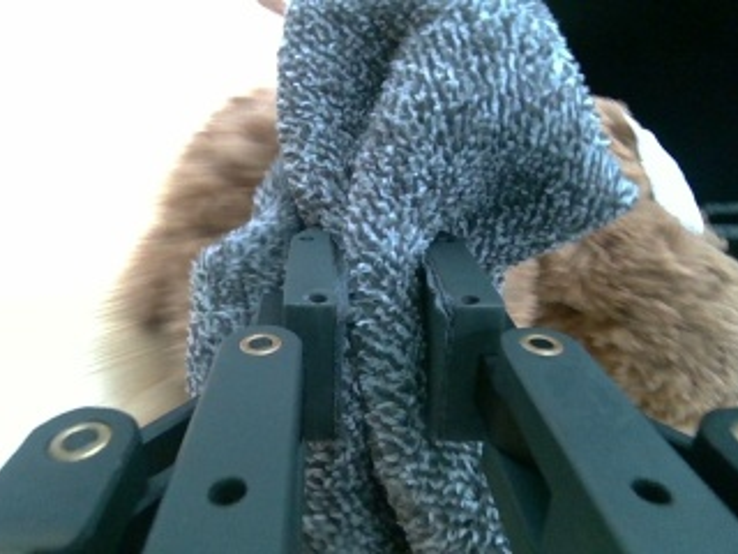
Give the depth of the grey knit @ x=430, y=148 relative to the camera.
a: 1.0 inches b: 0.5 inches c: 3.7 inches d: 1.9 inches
c: 3.7 inches
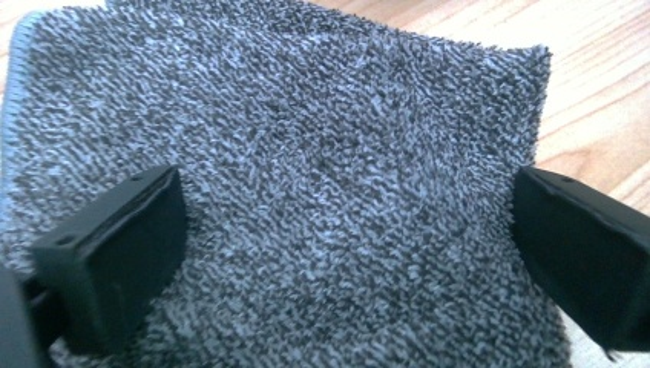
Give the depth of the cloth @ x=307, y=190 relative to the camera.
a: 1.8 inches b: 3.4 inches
b: 3.4 inches
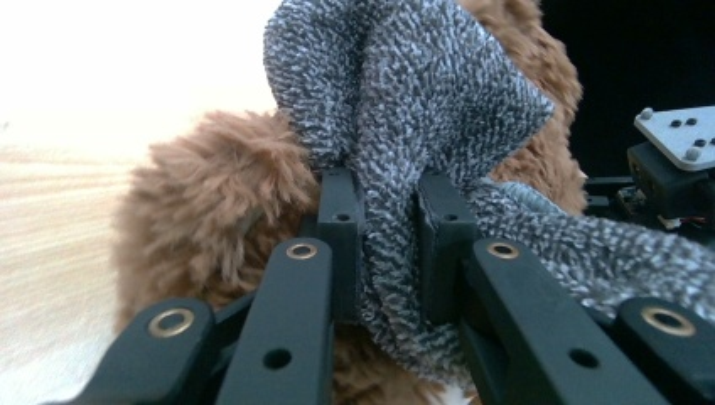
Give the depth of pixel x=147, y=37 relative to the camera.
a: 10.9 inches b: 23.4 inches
a: 10.9 inches
